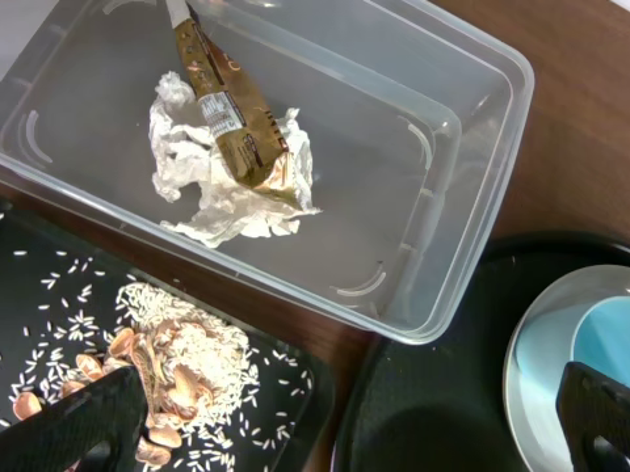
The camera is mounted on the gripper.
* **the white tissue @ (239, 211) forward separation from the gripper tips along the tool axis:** 17.2 centimetres
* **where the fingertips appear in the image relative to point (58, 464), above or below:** Above
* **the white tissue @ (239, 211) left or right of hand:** Left
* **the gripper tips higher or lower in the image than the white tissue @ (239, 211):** Lower
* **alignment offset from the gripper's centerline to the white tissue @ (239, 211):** Left by 7.1 centimetres / down by 3.0 centimetres
